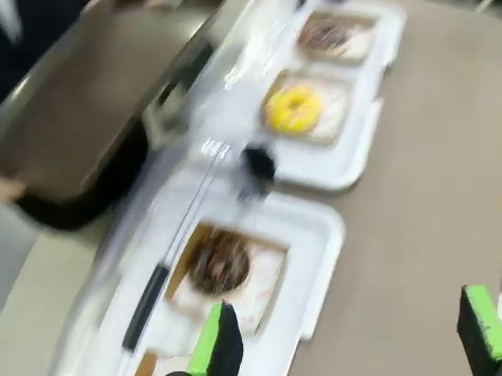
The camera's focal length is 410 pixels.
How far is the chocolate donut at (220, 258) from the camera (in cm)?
57.4
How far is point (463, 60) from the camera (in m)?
0.77
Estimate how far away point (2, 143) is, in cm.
46.2
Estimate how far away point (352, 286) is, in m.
0.55
